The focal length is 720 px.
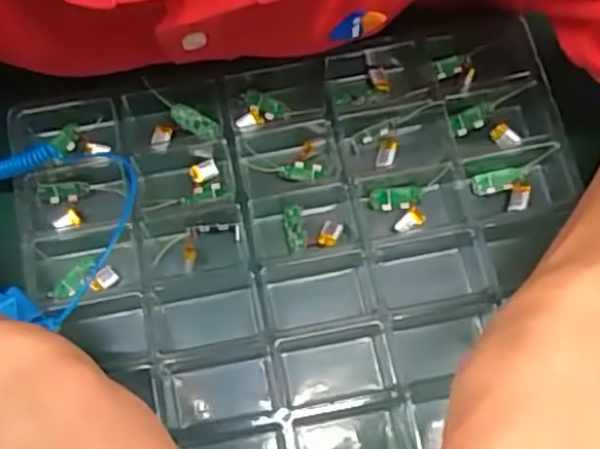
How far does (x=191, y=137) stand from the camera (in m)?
0.40

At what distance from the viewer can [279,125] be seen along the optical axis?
0.41m

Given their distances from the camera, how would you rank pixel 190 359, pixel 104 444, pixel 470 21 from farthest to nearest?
pixel 470 21, pixel 190 359, pixel 104 444

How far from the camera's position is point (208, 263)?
0.39m

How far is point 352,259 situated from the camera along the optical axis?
389mm

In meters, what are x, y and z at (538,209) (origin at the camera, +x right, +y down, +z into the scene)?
(0.129, -0.008, 0.404)

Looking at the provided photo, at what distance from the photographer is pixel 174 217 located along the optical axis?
1.267 ft

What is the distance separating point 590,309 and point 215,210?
0.705 feet

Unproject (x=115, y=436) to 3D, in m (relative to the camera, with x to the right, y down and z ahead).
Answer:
(-0.051, 0.059, 0.195)

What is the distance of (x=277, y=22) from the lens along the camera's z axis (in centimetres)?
32.8

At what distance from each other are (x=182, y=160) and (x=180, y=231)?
4.6 centimetres

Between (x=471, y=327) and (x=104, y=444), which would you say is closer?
(x=104, y=444)

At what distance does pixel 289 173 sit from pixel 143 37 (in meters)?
0.11

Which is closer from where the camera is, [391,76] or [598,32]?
[598,32]

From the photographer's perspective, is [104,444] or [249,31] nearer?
[104,444]

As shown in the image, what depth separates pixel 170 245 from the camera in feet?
1.26

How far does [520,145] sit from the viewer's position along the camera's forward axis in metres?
0.40

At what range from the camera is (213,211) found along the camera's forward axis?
39.2 centimetres

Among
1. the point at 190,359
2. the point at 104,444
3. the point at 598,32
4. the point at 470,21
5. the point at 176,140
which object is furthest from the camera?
the point at 470,21

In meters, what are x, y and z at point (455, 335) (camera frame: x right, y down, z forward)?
(0.082, 0.059, 0.387)

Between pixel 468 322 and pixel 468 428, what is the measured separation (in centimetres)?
19.4

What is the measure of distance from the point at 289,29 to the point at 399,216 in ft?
0.40
